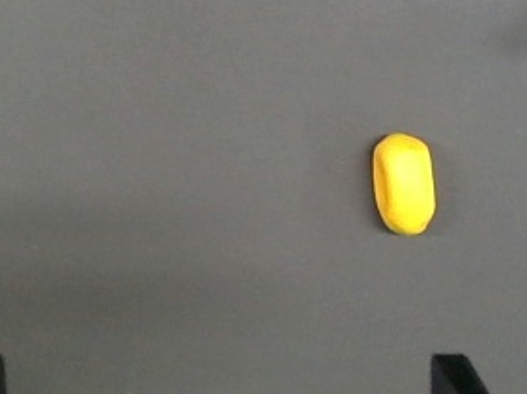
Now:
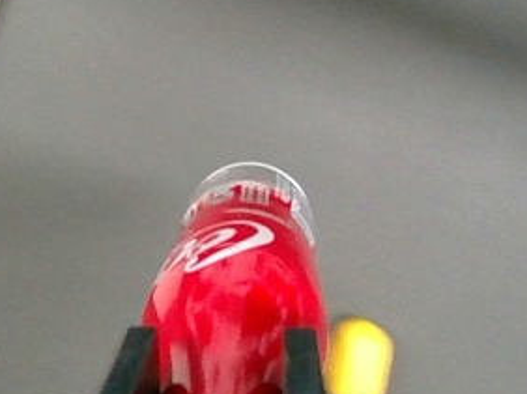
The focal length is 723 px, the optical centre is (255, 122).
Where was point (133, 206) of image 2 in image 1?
[112, 90]
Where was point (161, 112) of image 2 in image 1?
out of view
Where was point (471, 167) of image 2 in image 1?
out of view
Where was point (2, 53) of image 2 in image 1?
out of view
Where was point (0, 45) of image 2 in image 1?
out of view
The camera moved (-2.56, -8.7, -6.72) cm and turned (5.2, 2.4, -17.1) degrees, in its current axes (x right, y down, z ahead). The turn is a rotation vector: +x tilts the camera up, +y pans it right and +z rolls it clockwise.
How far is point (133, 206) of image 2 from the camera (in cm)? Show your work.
Same point in image 1: (112, 90)
Lens distortion: small
With the camera's turn undone = (112, 90) rotated by (-5.2, -2.4, 17.1) degrees = (87, 109)
Parallax in y = 109 − 206 = -97 px
Pixels from centre = 109 − 122 = -13 px
Depth = (focal length × move down − pixels from centre × move ahead) ÷ parallax = (723 × (-8.7) − (-13) × (-6.72)) ÷ (-97) = (-6290.1 − 87.36) ÷ (-97) = -6377.46 ÷ (-97) = 65.7 cm
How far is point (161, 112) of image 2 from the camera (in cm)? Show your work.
Same point in image 1: out of view, so can't triangulate
Depth ≈ 64.9 cm
